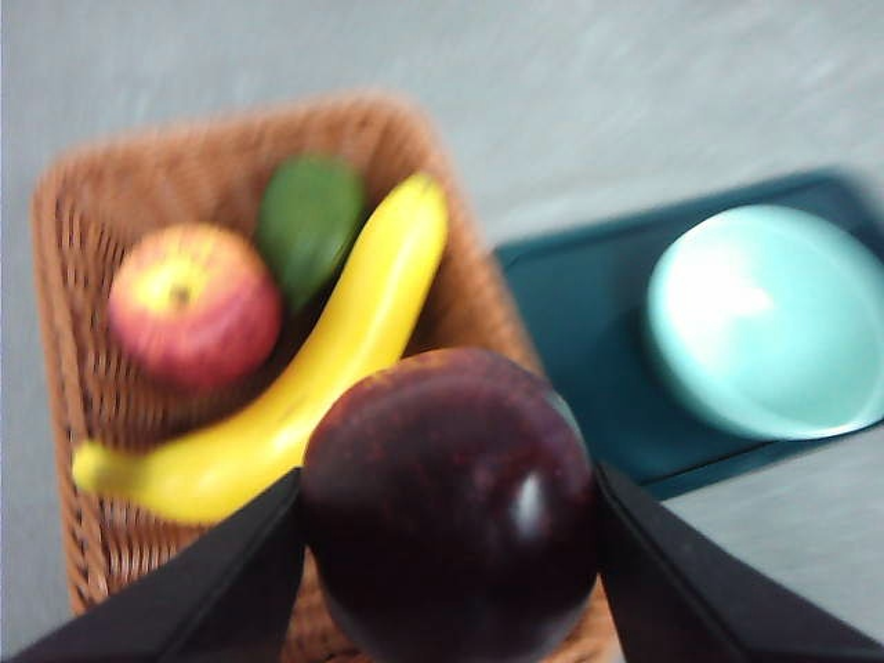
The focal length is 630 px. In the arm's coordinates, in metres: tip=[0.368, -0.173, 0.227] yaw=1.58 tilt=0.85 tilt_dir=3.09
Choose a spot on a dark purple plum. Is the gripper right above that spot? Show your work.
Dark purple plum: at (449, 504)
Spot straight below the gripper: (457, 483)
Error right in the image ≈ -0.003 m
Error up in the image ≈ -0.010 m
Image right, in the arm's axes = (cos(yaw), sin(yaw)) = (cos(1.58), sin(1.58)) = (-0.009, 1.000)
Image up, in the arm's axes = (-sin(yaw), cos(yaw)) = (-1.000, -0.009)
Move = error right * image right + error up * image up = -0.003 * (-0.009, 1.000) + (-0.010) * (-1.000, -0.009) = (0.010, -0.003) m
New position = tip + move = (0.368, -0.173) + (0.010, -0.003) = (0.378, -0.176) m
Length of the move = sqrt(0.010^2 + (-0.003)^2) = 0.010 m
Lined up (within 0.02 m)? 0.010 < 0.02, so yes
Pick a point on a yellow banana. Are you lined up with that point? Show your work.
Yellow banana: at (297, 388)
Spot straight below the gripper: (457, 483)
Error right in the image ≈ -0.060 m
Error up in the image ≈ 0.078 m
Image right, in the arm's axes = (cos(yaw), sin(yaw)) = (cos(1.58), sin(1.58)) = (-0.009, 1.000)
Image up, in the arm's axes = (-sin(yaw), cos(yaw)) = (-1.000, -0.009)
Move = error right * image right + error up * image up = -0.060 * (-0.009, 1.000) + 0.078 * (-1.000, -0.009) = (-0.077, -0.061) m
New position = tip + move = (0.368, -0.173) + (-0.077, -0.061) = (0.291, -0.234) m
Length of the move = sqrt((-0.077)^2 + (-0.061)^2) = 0.098 m
Lined up (within 0.02 m)? 0.098 >= 0.02, so no
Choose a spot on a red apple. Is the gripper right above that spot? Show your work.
Red apple: at (195, 305)
Spot straight below the gripper: (457, 483)
Error right in the image ≈ -0.102 m
Error up in the image ≈ 0.103 m
Image right, in the arm's axes = (cos(yaw), sin(yaw)) = (cos(1.58), sin(1.58)) = (-0.009, 1.000)
Image up, in the arm's axes = (-sin(yaw), cos(yaw)) = (-1.000, -0.009)
Move = error right * image right + error up * image up = -0.102 * (-0.009, 1.000) + 0.103 * (-1.000, -0.009) = (-0.102, -0.103) m
New position = tip + move = (0.368, -0.173) + (-0.102, -0.103) = (0.266, -0.276) m
Length of the move = sqrt((-0.102)^2 + (-0.103)^2) = 0.145 m
Lined up (within 0.02 m)? 0.145 >= 0.02, so no
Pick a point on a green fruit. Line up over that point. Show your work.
Green fruit: at (311, 223)
Spot straight below the gripper: (457, 483)
Error right in the image ≈ -0.060 m
Error up in the image ≈ 0.154 m
Image right, in the arm's axes = (cos(yaw), sin(yaw)) = (cos(1.58), sin(1.58)) = (-0.009, 1.000)
Image up, in the arm's axes = (-sin(yaw), cos(yaw)) = (-1.000, -0.009)
Move = error right * image right + error up * image up = -0.060 * (-0.009, 1.000) + 0.154 * (-1.000, -0.009) = (-0.153, -0.061) m
New position = tip + move = (0.368, -0.173) + (-0.153, -0.061) = (0.215, -0.234) m
Length of the move = sqrt((-0.153)^2 + (-0.061)^2) = 0.165 m
Lined up already (within 0.02 m)? 0.165 >= 0.02, so no
